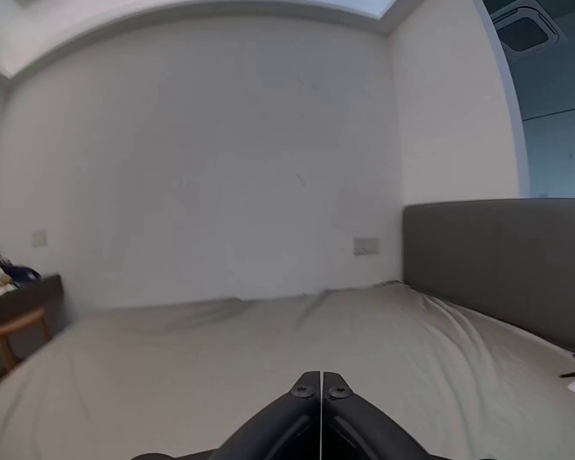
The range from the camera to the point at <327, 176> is 1411 millimetres.
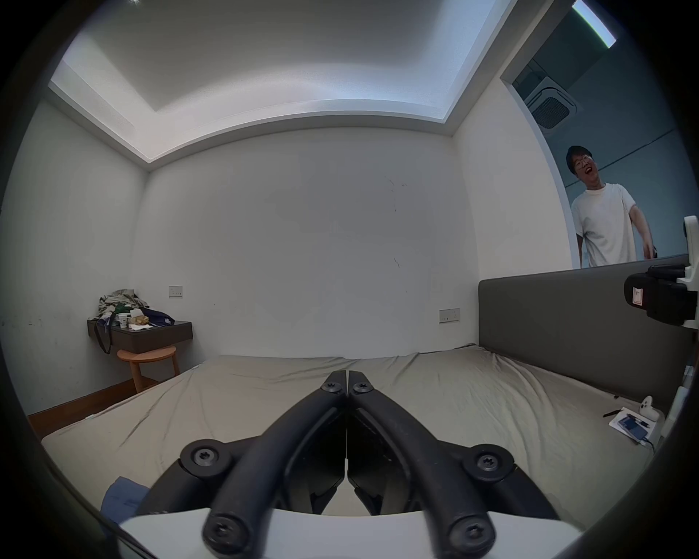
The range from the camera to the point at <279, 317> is 1367 millimetres.
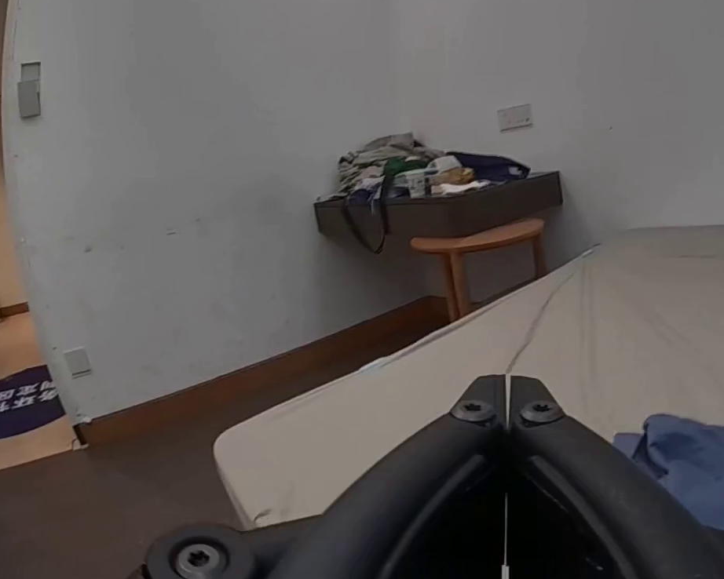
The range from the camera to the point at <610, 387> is 574 millimetres.
